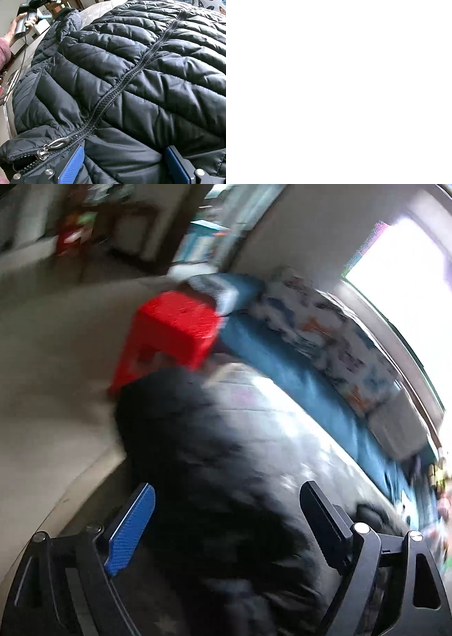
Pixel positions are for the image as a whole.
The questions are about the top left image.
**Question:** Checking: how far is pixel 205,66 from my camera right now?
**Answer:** 4.3 inches.

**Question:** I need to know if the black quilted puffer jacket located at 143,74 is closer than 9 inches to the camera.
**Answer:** Yes.

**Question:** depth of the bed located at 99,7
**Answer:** 17.5 inches.

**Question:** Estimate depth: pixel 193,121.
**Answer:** 3.6 inches.

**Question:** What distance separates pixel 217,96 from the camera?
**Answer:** 3.5 inches.

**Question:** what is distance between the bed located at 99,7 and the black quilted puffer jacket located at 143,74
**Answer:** 18.7 inches.

